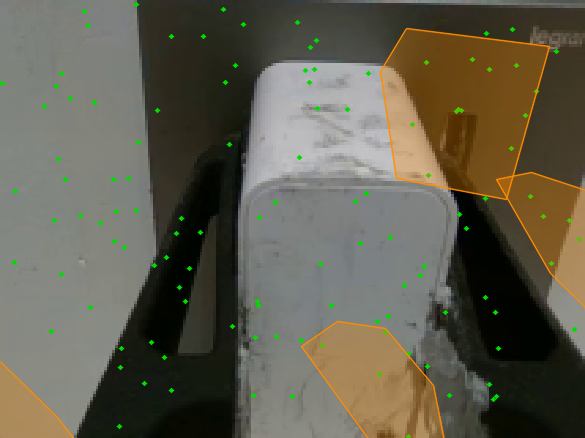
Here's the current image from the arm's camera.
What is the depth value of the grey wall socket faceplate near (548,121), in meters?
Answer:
Approximately 0.131 meters
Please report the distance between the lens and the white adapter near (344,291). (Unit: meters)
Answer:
Approximately 0.098 meters
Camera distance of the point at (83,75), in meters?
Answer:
Approximately 0.132 meters
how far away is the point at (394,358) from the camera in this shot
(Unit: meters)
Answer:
Approximately 0.105 meters
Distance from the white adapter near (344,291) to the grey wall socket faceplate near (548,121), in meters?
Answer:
Approximately 0.061 meters
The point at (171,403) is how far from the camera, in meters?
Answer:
Approximately 0.072 meters
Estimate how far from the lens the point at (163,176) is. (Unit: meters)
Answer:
Approximately 0.136 meters
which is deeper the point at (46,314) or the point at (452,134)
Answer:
The point at (46,314)
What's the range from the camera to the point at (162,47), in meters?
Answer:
Approximately 0.122 meters
